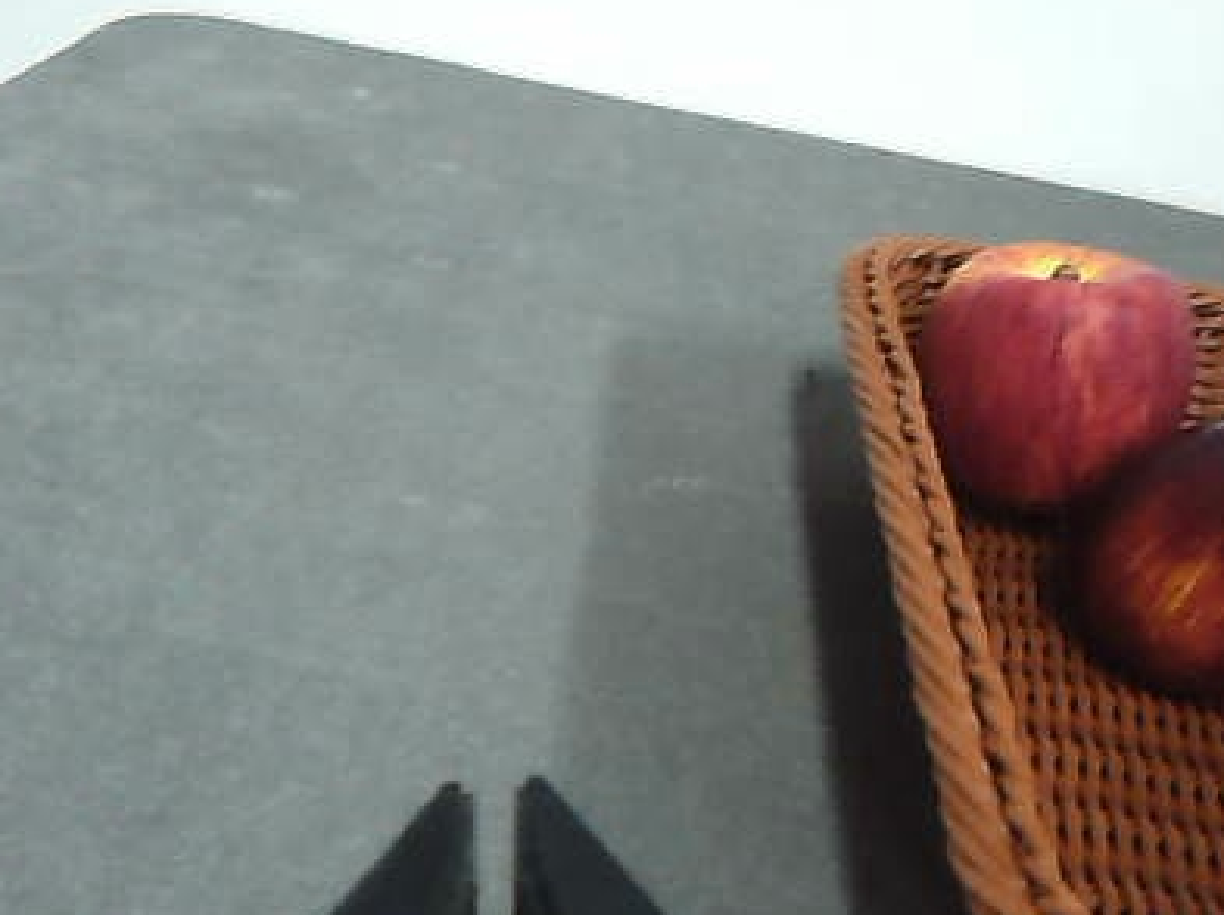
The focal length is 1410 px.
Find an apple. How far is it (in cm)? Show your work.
Pixel: (1057, 343)
Endpoints: (1057, 244), (1057, 505)
Apparent span = 505 - 244 = 261 px
Physical span ≈ 7.1 cm
Distance = focal length * physical span / apparent span = 1410 * 7.1 / 261 = 38.4 cm
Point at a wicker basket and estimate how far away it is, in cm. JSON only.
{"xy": [1135, 854], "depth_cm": 29.3}
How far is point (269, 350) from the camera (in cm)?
43.9
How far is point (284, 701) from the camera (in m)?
0.31
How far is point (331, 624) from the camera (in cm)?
33.1
